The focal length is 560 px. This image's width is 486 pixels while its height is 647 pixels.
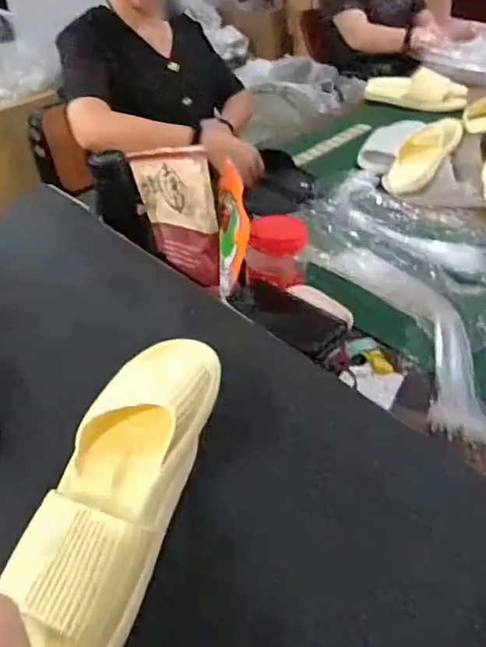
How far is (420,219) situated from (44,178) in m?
1.093

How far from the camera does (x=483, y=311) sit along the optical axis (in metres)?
0.851

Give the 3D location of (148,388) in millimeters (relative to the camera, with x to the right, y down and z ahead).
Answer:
(-88, 56, 523)

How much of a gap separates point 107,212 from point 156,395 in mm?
560

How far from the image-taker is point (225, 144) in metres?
1.087

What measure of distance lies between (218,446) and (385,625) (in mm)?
201

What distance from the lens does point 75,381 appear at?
2.037 ft

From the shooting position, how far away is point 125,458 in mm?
498

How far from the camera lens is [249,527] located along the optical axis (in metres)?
0.578

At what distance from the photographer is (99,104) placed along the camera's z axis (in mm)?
1099

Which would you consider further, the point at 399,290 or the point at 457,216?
the point at 457,216

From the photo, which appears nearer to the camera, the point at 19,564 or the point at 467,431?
the point at 19,564

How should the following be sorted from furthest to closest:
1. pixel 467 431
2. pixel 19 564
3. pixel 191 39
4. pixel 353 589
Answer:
pixel 191 39 → pixel 467 431 → pixel 353 589 → pixel 19 564

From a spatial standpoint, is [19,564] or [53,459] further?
[53,459]

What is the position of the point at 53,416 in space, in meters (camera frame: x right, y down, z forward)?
(-0.200, 0.093, 0.596)

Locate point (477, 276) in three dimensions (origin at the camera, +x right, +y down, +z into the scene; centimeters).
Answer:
(39.3, -8.8, 98.7)

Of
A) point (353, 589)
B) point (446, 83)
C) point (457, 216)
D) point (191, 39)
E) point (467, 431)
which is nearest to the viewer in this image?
point (353, 589)

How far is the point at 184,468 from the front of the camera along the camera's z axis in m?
0.512

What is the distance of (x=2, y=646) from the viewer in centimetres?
32.8

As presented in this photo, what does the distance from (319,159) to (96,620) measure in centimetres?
109.9

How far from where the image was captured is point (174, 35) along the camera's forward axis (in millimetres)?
1313

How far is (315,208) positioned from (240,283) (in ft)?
1.043

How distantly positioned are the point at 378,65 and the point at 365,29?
0.450 ft
